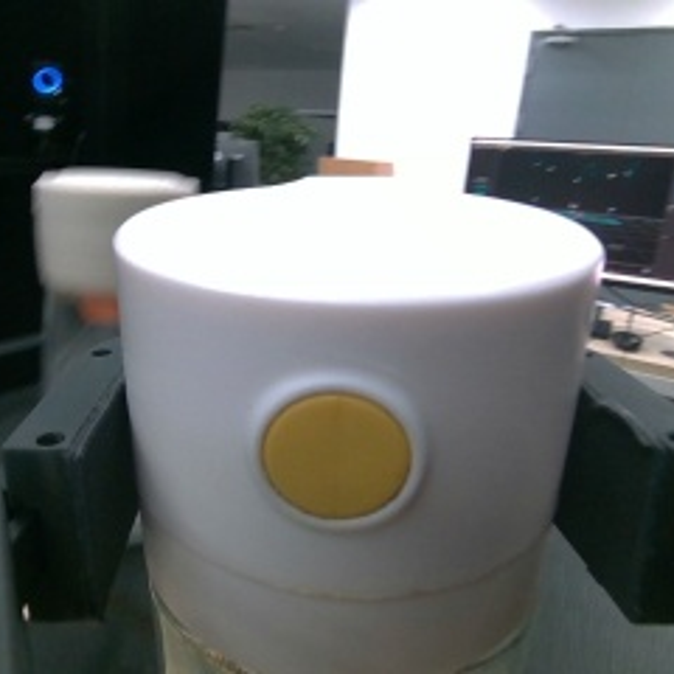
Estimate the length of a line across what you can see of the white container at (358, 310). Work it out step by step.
Real size ≈ 5.3 cm
Edges: (133, 425), (568, 425)
Size in pixels = 568 − 133 = 435 px
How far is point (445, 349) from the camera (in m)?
0.060
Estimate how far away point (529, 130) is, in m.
2.787
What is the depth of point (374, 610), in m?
0.070
